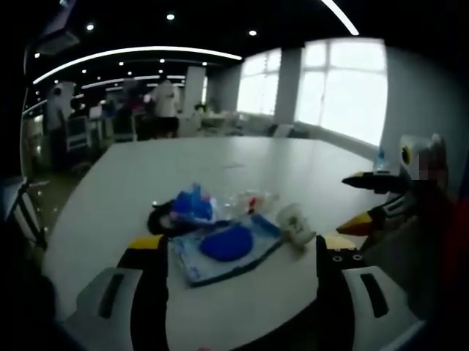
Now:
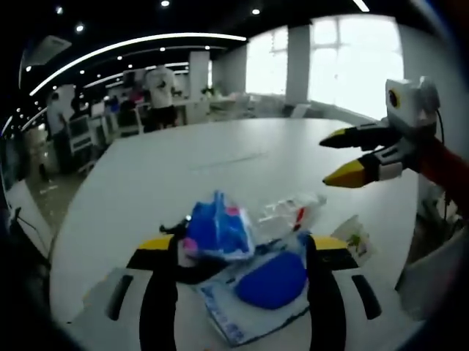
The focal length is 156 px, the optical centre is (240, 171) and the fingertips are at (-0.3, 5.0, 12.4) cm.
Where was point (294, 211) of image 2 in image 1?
[248, 199]
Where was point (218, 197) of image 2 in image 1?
[196, 187]
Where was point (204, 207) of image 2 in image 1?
[186, 194]
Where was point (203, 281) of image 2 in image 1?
[178, 236]
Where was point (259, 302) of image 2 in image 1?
[214, 255]
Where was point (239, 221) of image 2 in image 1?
[209, 204]
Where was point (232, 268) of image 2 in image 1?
[199, 231]
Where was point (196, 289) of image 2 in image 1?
[172, 239]
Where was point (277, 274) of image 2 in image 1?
[231, 238]
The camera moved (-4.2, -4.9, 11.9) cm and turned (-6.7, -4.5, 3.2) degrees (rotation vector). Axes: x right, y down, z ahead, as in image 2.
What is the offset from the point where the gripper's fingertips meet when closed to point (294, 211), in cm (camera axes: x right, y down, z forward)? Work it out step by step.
In image 1: (248, 199)
Lens distortion: too large to triangulate
Estimated depth ≈ 24.9 cm
Right of the camera ≈ 9.1 cm
Down from the camera ≈ 6.8 cm
Offset = (right, down, depth) − fingertips = (9.1, 6.8, 24.9) − (-0.3, 5.0, 12.4) = (9.4, 1.8, 12.5) cm
Would closing now pinch that exact spot? no
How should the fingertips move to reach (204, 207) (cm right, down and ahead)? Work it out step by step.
In image 1: (186, 194)
Lens distortion: small
Without the rotation = (186, 194) rotated by (6.7, 4.5, -3.2) degrees = (201, 178)
Parallax in y = 178 − 207 = -29 px
Pixels from centre = 178 − 171 = 7 px
Depth = (focal length × move down − pixels from centre × move ahead) ÷ parallax = (156 × (-4.9) − 7 × 11.9) ÷ (-29) = (-764.4 − 83.3) ÷ (-29) = -847.7 ÷ (-29) = 29.2 cm
Right of the camera ≈ -7.0 cm
Down from the camera ≈ 6.9 cm
Offset = (right, down, depth) − fingertips = (-7.0, 6.9, 29.2) − (-0.3, 5.0, 12.4) = (-6.7, 1.9, 16.8) cm
Would closing now pinch that exact spot? no
